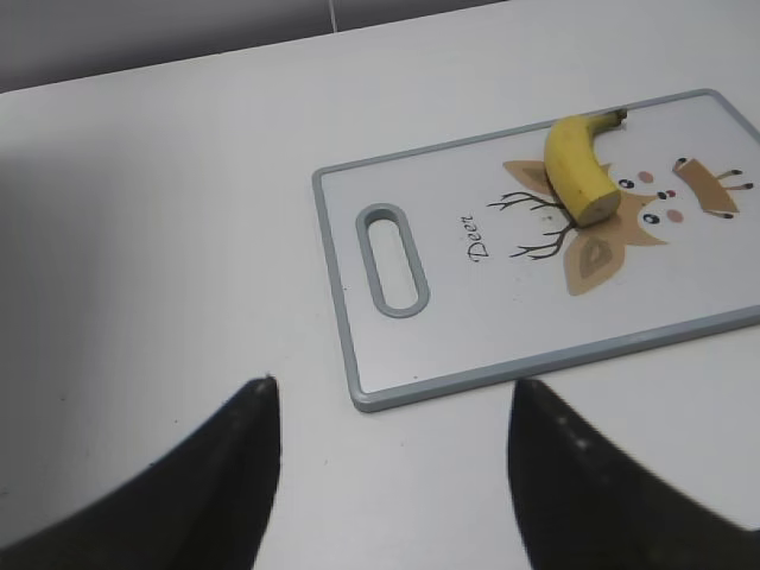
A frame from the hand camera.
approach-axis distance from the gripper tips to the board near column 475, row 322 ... 25cm
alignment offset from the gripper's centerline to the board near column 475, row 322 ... right 6cm, then down 10cm
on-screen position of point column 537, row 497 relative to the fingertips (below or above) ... below
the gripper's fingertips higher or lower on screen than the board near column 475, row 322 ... lower
